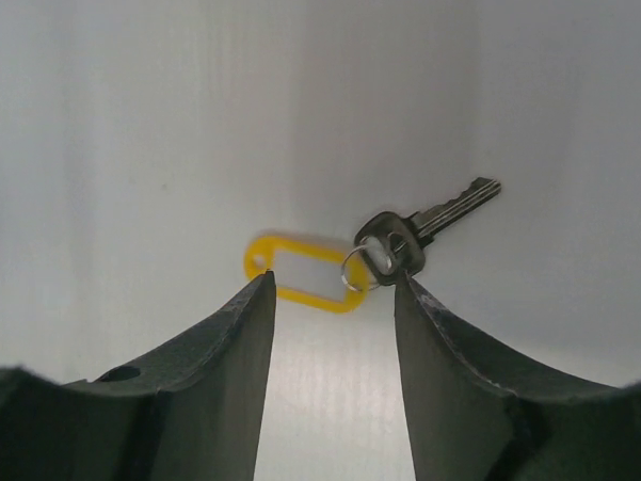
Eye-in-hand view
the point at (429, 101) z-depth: 6 inches
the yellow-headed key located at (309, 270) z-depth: 7 inches
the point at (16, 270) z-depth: 8 inches
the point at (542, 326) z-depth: 6 inches
